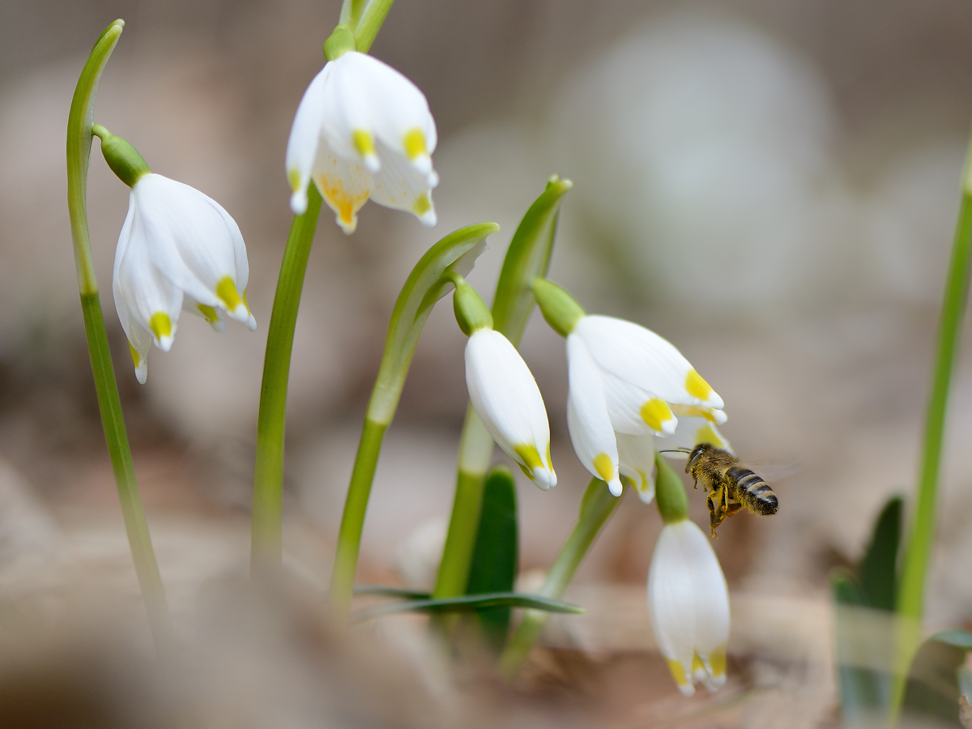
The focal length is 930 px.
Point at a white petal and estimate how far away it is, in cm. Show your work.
Position in the image: (689, 603)
Edges: (677, 523), (706, 684)
Span in pixels = √((706 - 677)² + (684 - 523)²) = 164 px
True span ≈ 2.1 cm
Depth = focal length · true span / span in pixels = 930 · 2.1 / 164 = 11.9 cm
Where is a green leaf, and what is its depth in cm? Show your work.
Position in the image: (466, 606)
Edges: (351, 616), (579, 606)
Span in pixels = √((579 - 351)² + (616 - 606)²) = 228 px
True span ≈ 2.9 cm
Depth = focal length · true span / span in pixels = 930 · 2.9 / 228 = 11.8 cm
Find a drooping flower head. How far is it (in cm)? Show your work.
Position in the image: (172, 257)
Edges: (100, 126), (170, 346)
Span in pixels = √((170 - 100)² + (346 - 126)²) = 231 px
True span ≈ 2.5 cm
Depth = focal length · true span / span in pixels = 930 · 2.5 / 231 = 10.1 cm
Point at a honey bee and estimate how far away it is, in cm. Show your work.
Position in the image: (728, 484)
Edges: (689, 453), (773, 513)
Span in pixels = √((773 - 689)² + (513 - 453)²) = 103 px
True span ≈ 1.4 cm
Depth = focal length · true span / span in pixels = 930 · 1.4 / 103 = 12.6 cm
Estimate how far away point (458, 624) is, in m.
0.13
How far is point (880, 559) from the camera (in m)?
0.15
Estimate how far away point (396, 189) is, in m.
0.10
